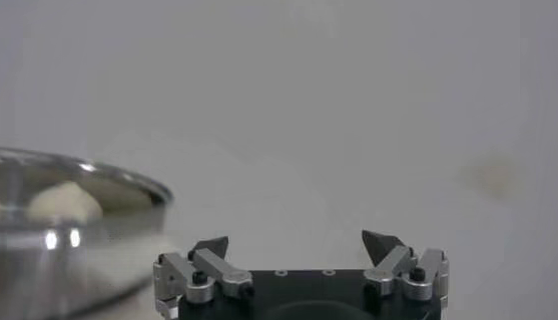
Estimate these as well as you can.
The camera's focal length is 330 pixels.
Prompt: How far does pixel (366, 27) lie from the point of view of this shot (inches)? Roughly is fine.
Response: 23 inches.

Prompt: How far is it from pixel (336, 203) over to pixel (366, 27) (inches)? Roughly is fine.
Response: 12 inches.

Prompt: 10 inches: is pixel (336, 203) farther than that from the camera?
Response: Yes.

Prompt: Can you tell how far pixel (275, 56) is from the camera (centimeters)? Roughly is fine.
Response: 62 centimeters.

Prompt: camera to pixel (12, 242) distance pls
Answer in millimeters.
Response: 196 millimeters.

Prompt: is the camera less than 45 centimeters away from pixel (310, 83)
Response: No.

